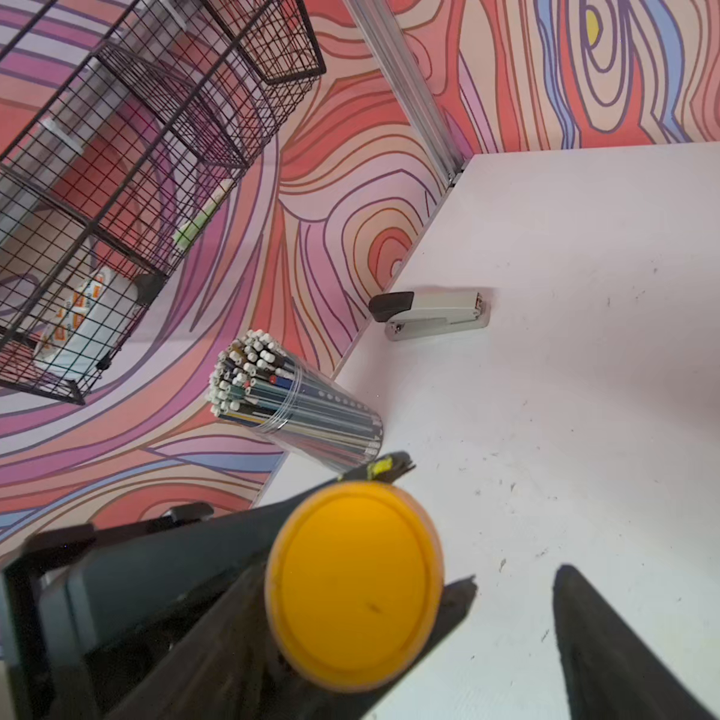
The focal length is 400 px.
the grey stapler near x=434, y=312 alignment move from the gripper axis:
20 mm to the right, 83 mm down.
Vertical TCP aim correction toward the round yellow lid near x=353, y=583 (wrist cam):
Up.
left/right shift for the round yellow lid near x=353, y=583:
12 mm to the left.
